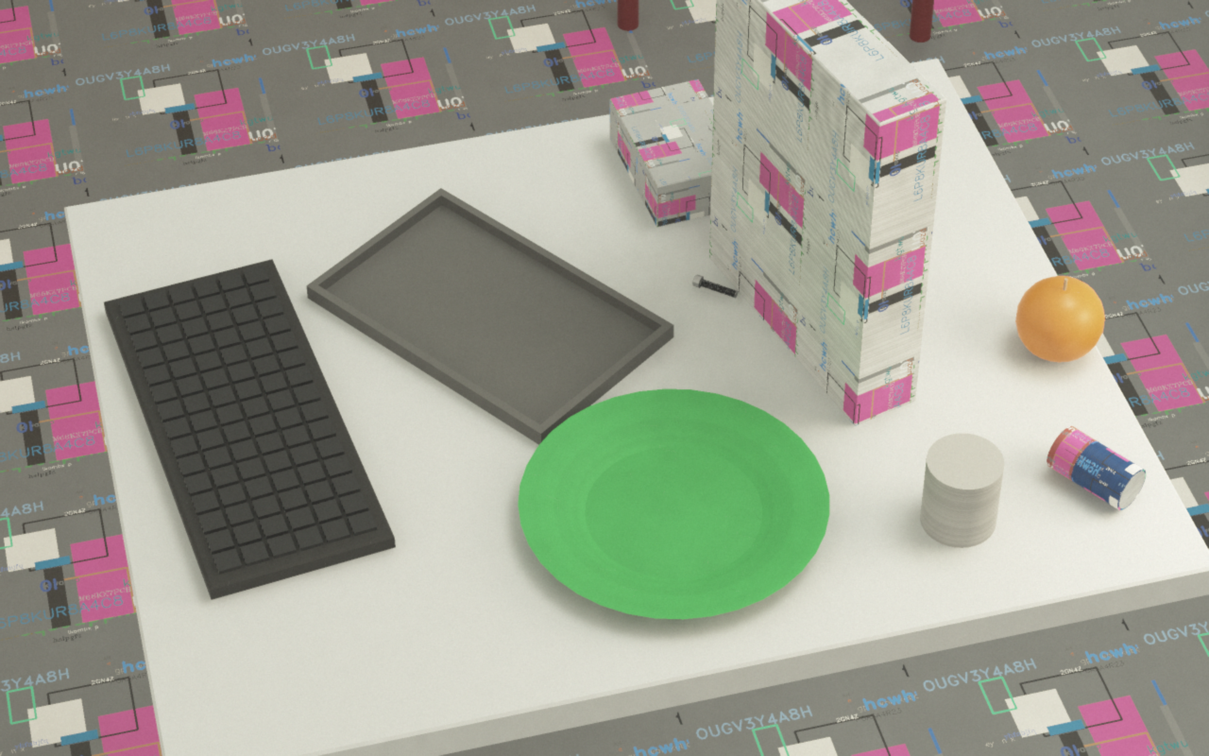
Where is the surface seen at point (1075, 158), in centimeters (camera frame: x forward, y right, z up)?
(340.7, 58.2, 27.1)

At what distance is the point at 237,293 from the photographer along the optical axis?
2042 mm

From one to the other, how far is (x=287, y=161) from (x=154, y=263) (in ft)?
4.382

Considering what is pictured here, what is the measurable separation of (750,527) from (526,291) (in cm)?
28.7

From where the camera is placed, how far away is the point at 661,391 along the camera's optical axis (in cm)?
196.8

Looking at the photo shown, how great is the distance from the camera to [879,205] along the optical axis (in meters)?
1.819

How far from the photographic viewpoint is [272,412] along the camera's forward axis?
6.426ft

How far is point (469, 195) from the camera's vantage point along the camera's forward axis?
2144 millimetres

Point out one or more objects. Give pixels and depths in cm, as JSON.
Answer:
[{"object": "battery", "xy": [1096, 468], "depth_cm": 189.4}, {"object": "box", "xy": [826, 191], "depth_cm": 187.0}]

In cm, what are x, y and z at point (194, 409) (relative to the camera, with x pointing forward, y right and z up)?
(195.7, -29.1, -2.2)

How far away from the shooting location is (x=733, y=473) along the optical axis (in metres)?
1.927

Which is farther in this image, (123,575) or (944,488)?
(123,575)

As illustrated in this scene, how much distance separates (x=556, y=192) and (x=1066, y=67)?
154.4 cm

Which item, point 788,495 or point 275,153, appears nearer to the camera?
point 788,495

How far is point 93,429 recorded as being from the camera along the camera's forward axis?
10.134ft

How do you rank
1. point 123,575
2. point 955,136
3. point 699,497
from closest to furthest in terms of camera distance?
1. point 699,497
2. point 955,136
3. point 123,575

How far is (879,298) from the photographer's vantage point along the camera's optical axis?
1.883 metres

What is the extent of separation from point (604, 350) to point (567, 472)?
132 mm
